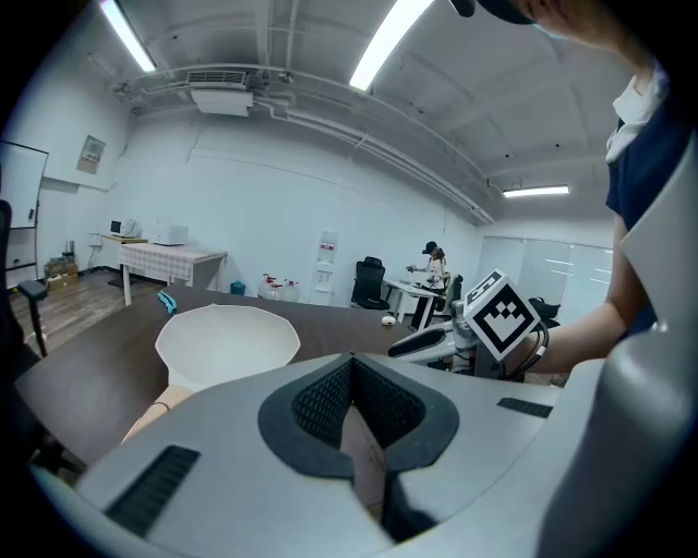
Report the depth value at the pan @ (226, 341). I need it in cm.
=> 36.8 cm
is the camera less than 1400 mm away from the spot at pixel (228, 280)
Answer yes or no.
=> No
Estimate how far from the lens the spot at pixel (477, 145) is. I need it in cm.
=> 250.3 cm
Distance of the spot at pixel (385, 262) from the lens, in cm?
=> 320.2 cm
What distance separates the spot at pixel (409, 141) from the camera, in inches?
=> 103.8 in
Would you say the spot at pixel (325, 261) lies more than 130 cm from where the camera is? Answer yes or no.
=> Yes
